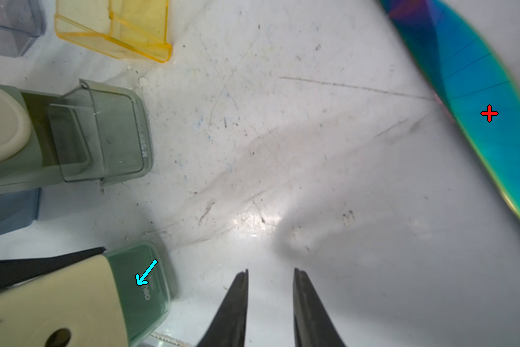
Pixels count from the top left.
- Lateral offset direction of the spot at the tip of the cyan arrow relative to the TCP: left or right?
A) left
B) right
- A) left
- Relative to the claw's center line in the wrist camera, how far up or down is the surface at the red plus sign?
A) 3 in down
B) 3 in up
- B) 3 in up
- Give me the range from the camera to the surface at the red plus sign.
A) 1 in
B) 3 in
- B) 3 in
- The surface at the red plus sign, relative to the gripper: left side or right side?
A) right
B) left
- A) right
